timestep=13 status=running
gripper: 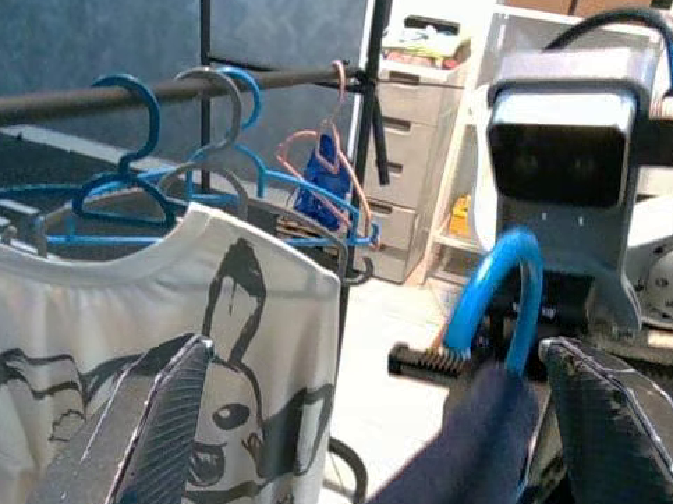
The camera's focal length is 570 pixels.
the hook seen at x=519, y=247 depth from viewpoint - 12.5 cm
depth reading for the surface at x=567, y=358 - 10.0 cm
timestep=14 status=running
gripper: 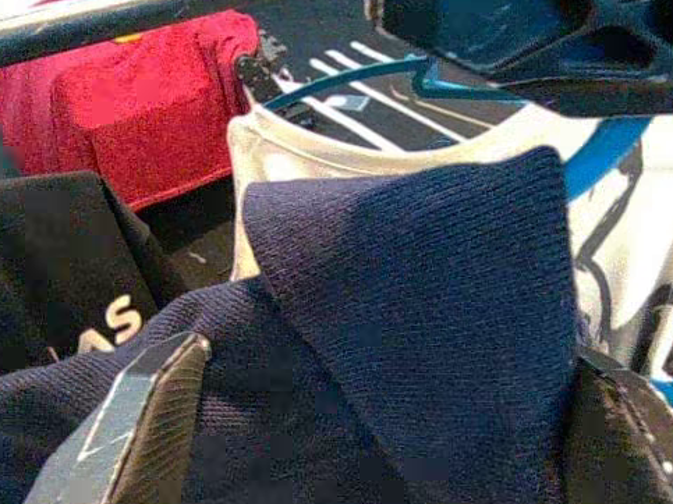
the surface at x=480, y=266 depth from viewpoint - 8.6 cm
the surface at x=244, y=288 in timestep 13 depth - 45.2 cm
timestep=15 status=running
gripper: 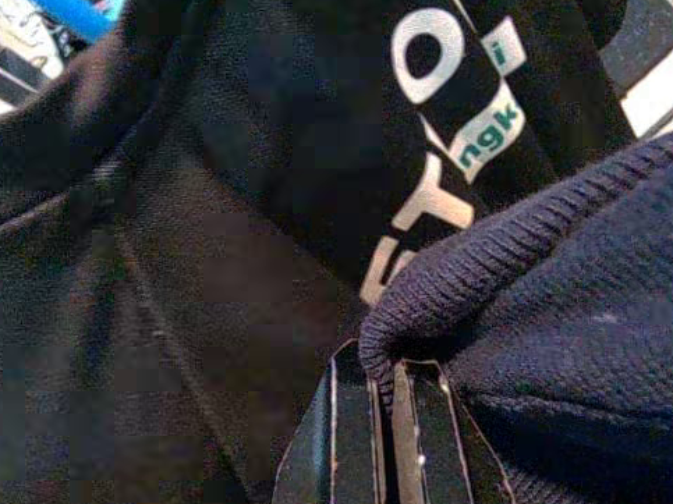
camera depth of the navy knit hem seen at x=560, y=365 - 7.3 cm
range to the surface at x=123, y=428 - 10.8 cm
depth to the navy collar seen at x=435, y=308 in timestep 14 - 9.0 cm
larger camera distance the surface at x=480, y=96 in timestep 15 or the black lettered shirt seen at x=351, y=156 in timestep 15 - the surface at x=480, y=96 in timestep 15
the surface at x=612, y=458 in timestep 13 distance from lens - 8.2 cm
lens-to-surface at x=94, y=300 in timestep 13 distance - 43.6 cm
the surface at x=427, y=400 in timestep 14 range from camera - 9.4 cm
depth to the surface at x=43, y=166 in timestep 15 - 10.3 cm
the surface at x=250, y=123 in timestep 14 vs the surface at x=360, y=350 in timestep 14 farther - the surface at x=250, y=123 in timestep 14
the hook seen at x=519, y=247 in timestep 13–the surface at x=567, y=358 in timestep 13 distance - 3.2 cm
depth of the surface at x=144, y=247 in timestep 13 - 47.0 cm
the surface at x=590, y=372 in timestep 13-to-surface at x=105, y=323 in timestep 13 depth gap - 35.3 cm
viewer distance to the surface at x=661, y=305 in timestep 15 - 6.3 cm
